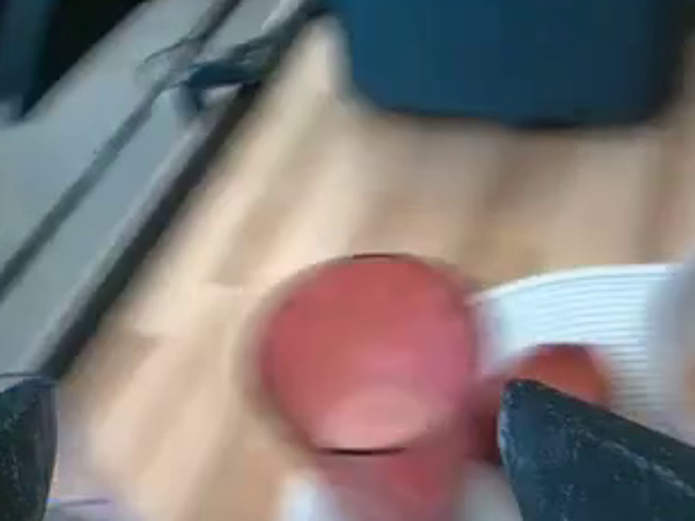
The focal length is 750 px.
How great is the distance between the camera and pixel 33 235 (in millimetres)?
1949

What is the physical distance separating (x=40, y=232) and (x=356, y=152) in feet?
5.238

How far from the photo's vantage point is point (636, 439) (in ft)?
0.297

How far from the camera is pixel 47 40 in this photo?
0.263 meters

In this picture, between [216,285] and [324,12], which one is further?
[324,12]

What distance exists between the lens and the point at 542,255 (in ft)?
1.654

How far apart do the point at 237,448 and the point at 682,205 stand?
1.048 feet

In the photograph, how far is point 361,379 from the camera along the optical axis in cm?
33.3

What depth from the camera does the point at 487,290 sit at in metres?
0.491

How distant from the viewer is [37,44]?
0.262 m

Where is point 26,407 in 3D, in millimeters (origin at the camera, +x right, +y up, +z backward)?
(-40, -18, -88)

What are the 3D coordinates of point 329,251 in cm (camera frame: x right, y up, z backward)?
(-1.5, 0.6, -53.5)

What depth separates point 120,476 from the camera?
0.438 meters

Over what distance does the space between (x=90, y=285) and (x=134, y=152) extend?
1678mm

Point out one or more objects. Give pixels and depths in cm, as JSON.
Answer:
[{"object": "tumbler", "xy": [375, 400], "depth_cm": 32.7}]

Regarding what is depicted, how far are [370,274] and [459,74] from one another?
28.6 cm

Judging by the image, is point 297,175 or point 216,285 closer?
point 216,285

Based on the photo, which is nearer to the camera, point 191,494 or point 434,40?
point 191,494
